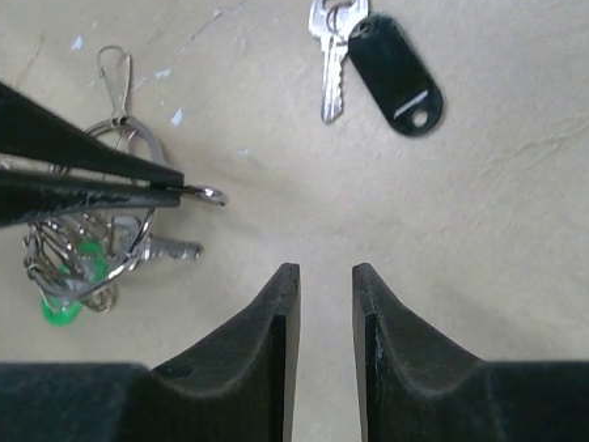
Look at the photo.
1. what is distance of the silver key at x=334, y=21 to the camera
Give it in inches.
7.9 in
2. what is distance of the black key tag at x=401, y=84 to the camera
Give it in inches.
7.4 in
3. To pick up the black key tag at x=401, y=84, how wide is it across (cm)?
2.1 cm
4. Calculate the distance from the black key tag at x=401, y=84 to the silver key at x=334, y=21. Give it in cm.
3.9 cm
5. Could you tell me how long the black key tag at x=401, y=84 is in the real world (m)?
0.049 m
